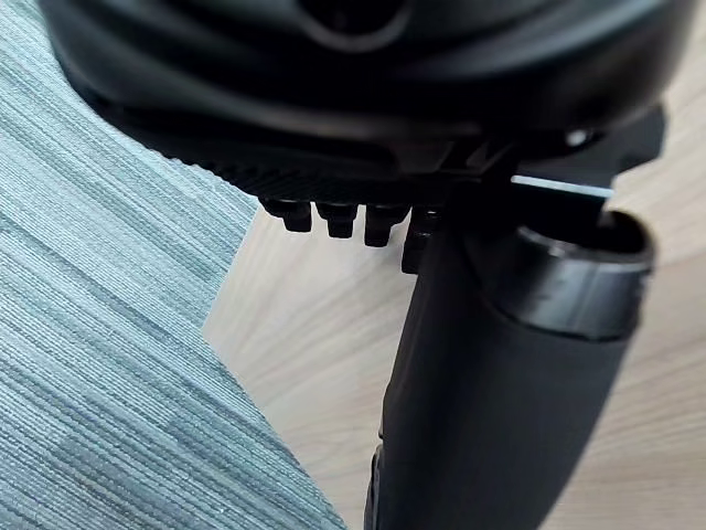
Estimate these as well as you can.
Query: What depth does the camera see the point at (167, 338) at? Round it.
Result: Its depth is about 48 cm.
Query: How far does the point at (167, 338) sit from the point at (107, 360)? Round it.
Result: About 7 cm, straight-line.
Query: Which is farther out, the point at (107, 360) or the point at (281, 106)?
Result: My answer is the point at (107, 360).
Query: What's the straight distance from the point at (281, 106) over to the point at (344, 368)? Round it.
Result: They're about 23 cm apart.
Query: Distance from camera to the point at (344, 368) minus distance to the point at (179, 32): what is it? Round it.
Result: Depth difference is 21 cm.
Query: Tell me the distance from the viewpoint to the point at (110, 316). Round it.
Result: Roughly 45 cm.
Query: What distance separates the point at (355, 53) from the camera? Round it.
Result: Around 4 cm.
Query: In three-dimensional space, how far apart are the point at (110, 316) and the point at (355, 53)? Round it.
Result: That's roughly 55 cm.
